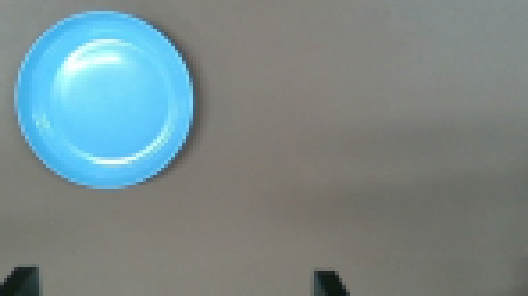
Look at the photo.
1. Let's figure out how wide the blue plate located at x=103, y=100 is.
The blue plate located at x=103, y=100: about 20.1 centimeters.
